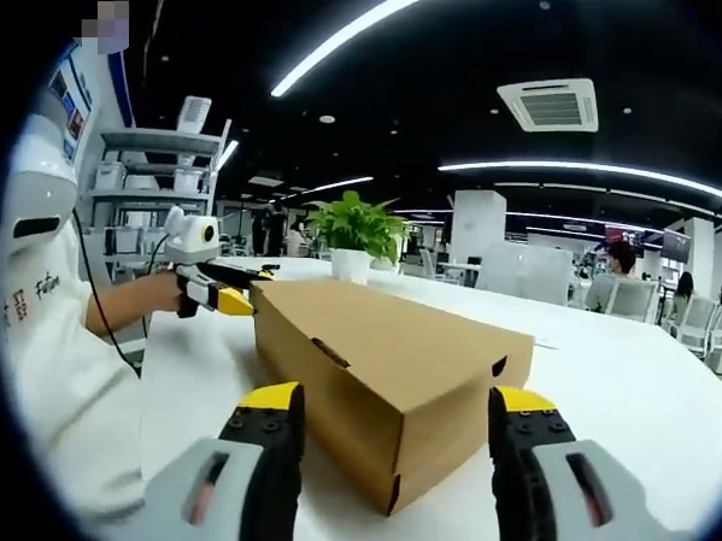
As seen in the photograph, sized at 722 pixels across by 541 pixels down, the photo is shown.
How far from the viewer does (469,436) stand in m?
0.125

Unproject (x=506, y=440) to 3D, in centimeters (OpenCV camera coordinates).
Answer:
(4.4, 5.4, 5.6)

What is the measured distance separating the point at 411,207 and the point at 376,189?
84.4 cm

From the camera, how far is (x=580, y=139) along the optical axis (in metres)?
1.896

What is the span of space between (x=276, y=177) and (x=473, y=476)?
5623 mm

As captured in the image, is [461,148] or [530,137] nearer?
[530,137]

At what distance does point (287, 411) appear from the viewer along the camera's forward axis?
8.2cm

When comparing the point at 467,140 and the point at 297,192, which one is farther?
the point at 297,192

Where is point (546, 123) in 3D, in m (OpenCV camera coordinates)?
(1.918, -1.607, 1.820)

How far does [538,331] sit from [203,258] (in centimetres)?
65.5

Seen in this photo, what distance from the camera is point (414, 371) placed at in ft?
0.370

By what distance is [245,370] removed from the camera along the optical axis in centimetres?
25.8

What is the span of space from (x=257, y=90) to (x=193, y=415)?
10.998 feet

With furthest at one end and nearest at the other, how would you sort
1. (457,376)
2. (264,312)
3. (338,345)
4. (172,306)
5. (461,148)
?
(461,148)
(172,306)
(264,312)
(338,345)
(457,376)

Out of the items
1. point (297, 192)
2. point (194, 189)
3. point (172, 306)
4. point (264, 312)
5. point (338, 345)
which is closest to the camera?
point (338, 345)

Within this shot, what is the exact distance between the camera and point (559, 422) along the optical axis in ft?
0.179

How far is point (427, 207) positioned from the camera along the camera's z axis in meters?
4.982

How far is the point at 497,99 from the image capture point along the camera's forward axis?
194.7cm

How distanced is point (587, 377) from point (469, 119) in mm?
3191

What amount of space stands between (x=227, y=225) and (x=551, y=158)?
20.360 ft

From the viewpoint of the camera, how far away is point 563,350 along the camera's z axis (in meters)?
0.342

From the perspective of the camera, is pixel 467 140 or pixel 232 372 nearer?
pixel 232 372

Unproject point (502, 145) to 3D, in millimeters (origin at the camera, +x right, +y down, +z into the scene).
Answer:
(1898, -1763, 2804)
